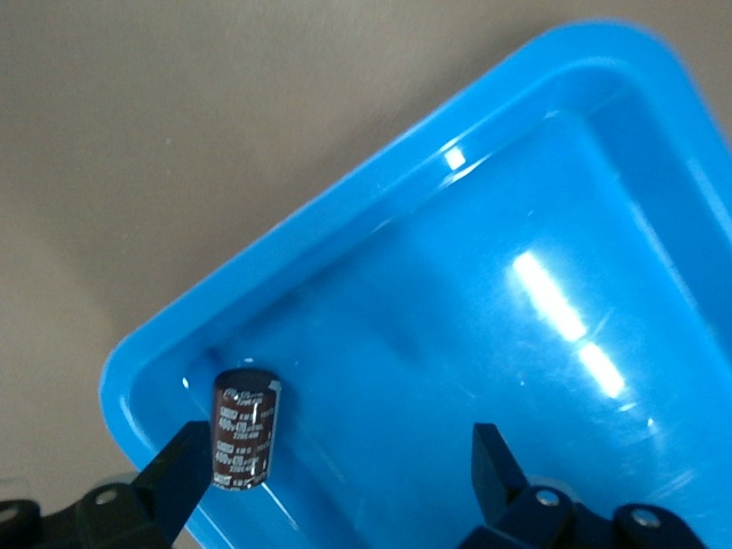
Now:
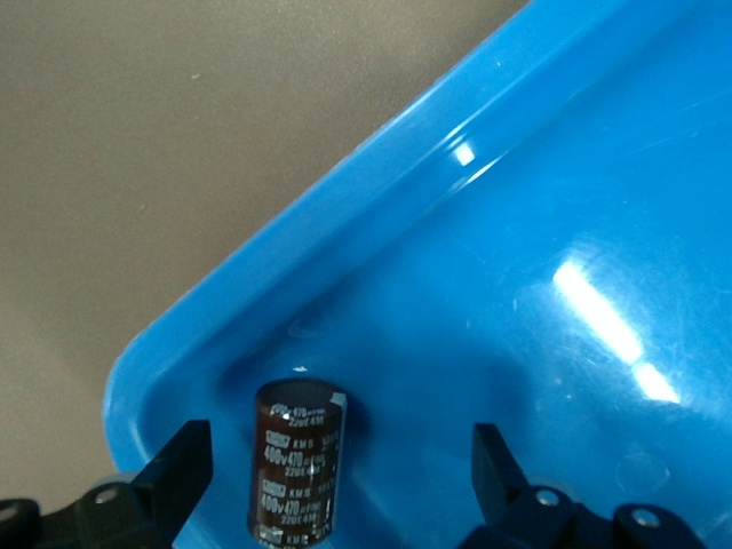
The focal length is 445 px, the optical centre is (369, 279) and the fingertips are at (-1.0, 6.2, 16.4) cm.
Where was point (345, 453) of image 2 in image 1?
[278, 424]
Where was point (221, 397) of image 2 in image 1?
[188, 380]
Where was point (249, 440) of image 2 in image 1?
[208, 412]
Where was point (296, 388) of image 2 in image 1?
[244, 376]
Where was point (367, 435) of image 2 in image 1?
[297, 410]
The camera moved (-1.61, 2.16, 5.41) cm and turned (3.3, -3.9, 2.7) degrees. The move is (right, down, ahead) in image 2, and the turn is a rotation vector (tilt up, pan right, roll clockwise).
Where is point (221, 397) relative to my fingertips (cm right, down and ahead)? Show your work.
Same point in image 1: (188, 380)
Lens distortion: small
Without the rotation = (188, 380) rotated by (-3.3, 3.9, -2.7) degrees = (225, 412)
Disparity in y = 412 - 397 = 15 px
Pixels from centre = 412 - 279 = 133 px
Depth = (focal length · move down - pixels from centre · move ahead) / disparity = (445 · 2.16 - 133 · 5.41) / 15 = (961.2 - 719.53) / 15 = 241.67 / 15 = 16.1 cm
Right of the camera = (x - centre x) · depth / focal length = (221 - 369) · 16.1 / 445 = -5.4 cm
Down from the camera = (y - centre y) · depth / focal length = (397 - 279) · 16.1 / 445 = 4.3 cm
From the fingertips = (right, down, depth) - fingertips = (-5.4, 4.3, 16.1) - (-1.0, 6.2, 16.4) = (-4.4, -1.9, -0.3) cm
Between the fingers? no
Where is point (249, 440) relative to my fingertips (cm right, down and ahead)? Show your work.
Same point in image 1: (208, 412)
Lens distortion: small
Without the rotation = (208, 412) rotated by (-3.3, 3.9, -2.7) degrees = (246, 444)
Disparity in y = 444 - 440 = 4 px, too small to triangulate
Depth ≈ 15.7 cm
Right of the camera = (x - centre x) · depth / focal length = (249 - 369) · 15.7 / 445 = -4.2 cm
Down from the camera = (y - centre y) · depth / focal length = (440 - 279) · 15.7 / 445 = 5.7 cm
From the fingertips = (right, down, depth) - fingertips = (-4.2, 5.7, 15.7) - (-1.0, 6.2, 16.4) = (-3.2, -0.5, -0.7) cm
Between the fingers? maybe
